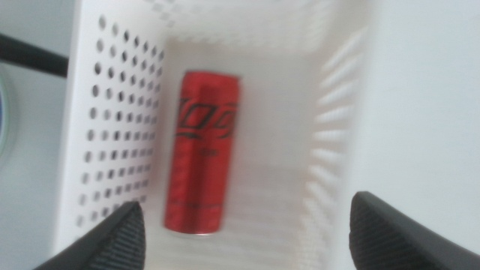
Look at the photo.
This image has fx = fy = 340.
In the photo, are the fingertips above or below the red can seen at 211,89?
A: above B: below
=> B: below
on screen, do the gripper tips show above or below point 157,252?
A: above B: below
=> A: above
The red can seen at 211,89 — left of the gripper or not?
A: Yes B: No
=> A: Yes
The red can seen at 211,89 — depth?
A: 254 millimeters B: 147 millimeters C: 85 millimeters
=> A: 254 millimeters
